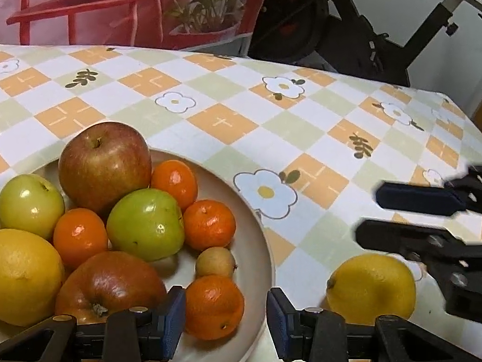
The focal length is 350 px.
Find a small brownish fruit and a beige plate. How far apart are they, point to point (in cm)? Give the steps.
Small brownish fruit: at (215, 263), depth ≈ 20.8 cm
Beige plate: at (255, 225), depth ≈ 23.7 cm
Gap across the image ≈ 3.5 cm
Depth gap = 23.7 - 20.8 = 2.9 cm
Distance = √(gap across the image² + depth gap²) = √(3.5² + 2.9²) = 4.5 cm
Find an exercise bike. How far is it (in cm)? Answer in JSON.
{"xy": [354, 37], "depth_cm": 110.8}
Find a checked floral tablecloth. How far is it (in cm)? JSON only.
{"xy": [222, 123], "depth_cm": 34.9}
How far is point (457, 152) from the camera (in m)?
0.427
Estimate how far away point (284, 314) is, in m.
0.118
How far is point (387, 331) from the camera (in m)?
0.086
